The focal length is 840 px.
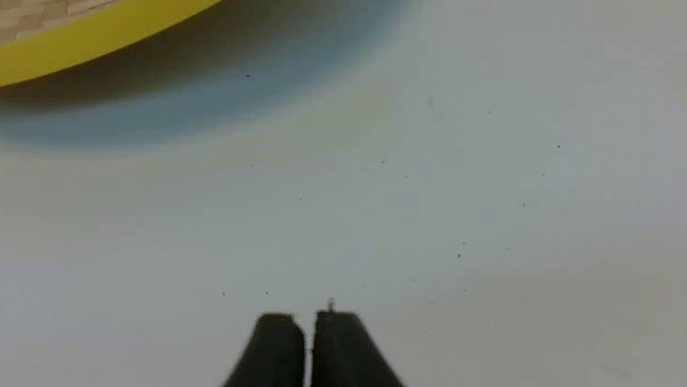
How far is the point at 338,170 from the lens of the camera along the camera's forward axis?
334mm

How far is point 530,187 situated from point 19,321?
192 millimetres

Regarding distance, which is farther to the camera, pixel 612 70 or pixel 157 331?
pixel 612 70

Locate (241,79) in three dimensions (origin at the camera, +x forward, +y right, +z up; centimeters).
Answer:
(38.3, -4.7, 5.3)

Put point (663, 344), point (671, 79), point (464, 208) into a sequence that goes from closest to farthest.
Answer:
point (663, 344) < point (464, 208) < point (671, 79)

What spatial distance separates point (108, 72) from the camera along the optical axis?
0.396 metres

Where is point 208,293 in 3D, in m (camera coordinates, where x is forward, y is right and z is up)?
(0.293, -0.048, -0.035)

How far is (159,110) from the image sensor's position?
37.1cm

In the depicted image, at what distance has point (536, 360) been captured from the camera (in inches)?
10.46

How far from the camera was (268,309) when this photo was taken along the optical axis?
28.6 centimetres

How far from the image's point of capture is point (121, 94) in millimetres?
383

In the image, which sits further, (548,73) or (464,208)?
(548,73)

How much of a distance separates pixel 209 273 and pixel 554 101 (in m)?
0.161

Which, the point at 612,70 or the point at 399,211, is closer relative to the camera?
the point at 399,211

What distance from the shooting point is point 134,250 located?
310mm

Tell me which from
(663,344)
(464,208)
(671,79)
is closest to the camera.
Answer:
(663,344)

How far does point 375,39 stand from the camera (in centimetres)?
39.8

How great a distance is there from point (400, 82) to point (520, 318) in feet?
0.440

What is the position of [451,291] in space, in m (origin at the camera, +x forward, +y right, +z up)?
(0.287, 0.036, -0.033)

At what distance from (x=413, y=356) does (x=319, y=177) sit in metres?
0.091

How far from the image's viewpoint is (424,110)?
35.6 centimetres

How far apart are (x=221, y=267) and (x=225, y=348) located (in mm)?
36

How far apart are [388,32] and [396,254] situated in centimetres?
14.1
